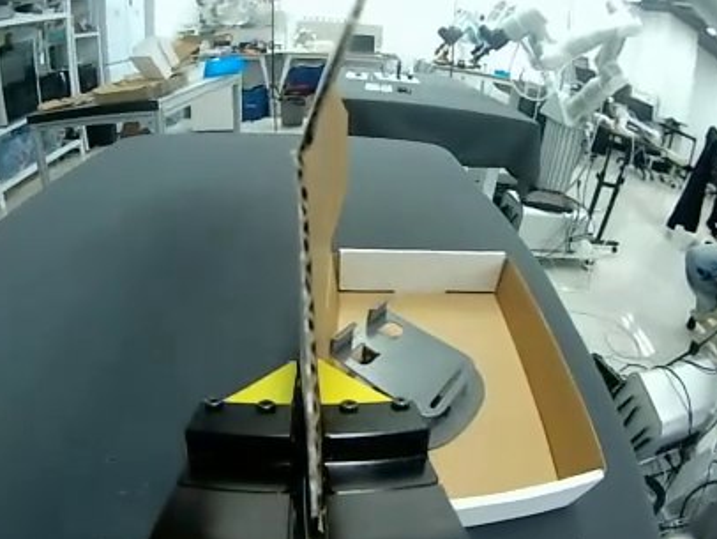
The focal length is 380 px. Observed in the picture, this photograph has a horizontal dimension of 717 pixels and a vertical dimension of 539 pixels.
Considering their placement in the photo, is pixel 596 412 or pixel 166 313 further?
pixel 166 313

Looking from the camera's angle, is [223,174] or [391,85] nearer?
[223,174]

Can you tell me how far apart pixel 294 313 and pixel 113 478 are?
181mm

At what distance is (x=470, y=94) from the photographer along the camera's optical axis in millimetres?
1429

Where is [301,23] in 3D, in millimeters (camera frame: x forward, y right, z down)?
(3745, -608, -2952)

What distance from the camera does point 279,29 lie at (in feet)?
12.291

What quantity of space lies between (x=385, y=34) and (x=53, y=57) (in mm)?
3679

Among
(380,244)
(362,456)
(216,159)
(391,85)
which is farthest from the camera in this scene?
(391,85)

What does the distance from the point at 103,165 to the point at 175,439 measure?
1.813 ft

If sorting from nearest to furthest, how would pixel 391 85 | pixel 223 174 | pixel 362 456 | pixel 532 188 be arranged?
pixel 362 456, pixel 223 174, pixel 532 188, pixel 391 85

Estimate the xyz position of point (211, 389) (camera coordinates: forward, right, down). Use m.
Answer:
(0.219, -0.093, 0.080)

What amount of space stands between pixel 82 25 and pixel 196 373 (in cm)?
384.5

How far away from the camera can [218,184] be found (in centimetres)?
47.3

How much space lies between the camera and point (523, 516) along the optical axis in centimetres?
15.9

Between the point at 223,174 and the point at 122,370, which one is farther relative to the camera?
the point at 223,174

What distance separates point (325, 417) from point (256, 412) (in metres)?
0.016

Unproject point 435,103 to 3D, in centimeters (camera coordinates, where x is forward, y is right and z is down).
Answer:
(112.0, 26.6, -53.5)

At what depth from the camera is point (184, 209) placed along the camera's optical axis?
41.2 cm

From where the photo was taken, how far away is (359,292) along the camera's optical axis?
0.315 metres

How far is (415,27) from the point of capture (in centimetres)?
376.9

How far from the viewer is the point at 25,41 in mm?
1547

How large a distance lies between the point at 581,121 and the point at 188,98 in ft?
6.236

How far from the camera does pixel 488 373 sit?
0.254 m
